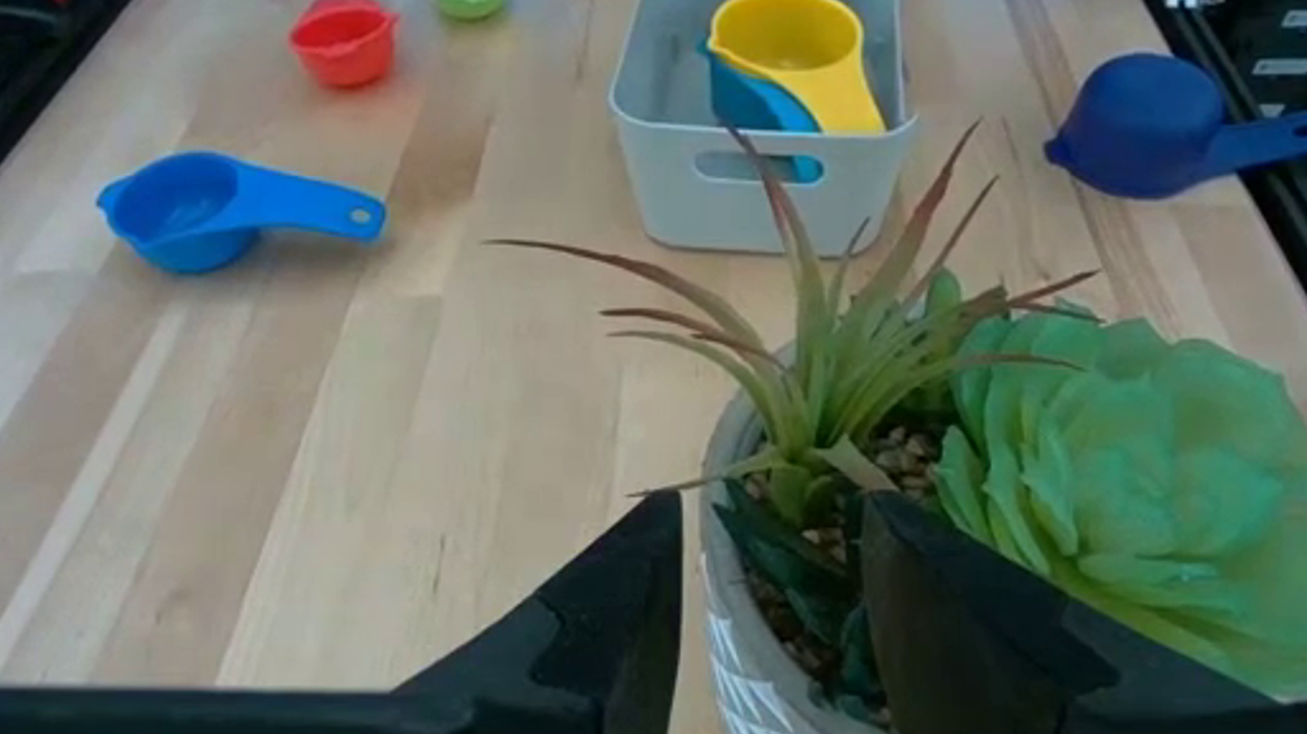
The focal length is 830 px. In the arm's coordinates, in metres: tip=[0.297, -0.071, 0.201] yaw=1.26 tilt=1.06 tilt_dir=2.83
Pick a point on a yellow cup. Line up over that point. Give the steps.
Yellow cup: at (793, 44)
Spot straight below the gripper: below the picture
Gap right in the picture ≈ 0.044 m
Gap up in the picture ≈ 0.372 m
Picture right, in the arm's axes = (cos(yaw), sin(yaw)) = (cos(1.26), sin(1.26)) = (0.306, 0.952)
Picture up, in the arm's axes = (-sin(yaw), cos(yaw)) = (-0.952, 0.306)
Move = gap right × picture right + gap up × picture up = 0.044 × (0.306, 0.952) + 0.372 × (-0.952, 0.306) = (-0.341, 0.156) m
New position = tip + move = (0.297, -0.071) + (-0.341, 0.156) = (-0.044, 0.085) m
Distance to move = √((-0.341)² + 0.156²) = 0.375 m
Lined up before the move (within 0.02 m)? 0.375 ≥ 0.02, so no
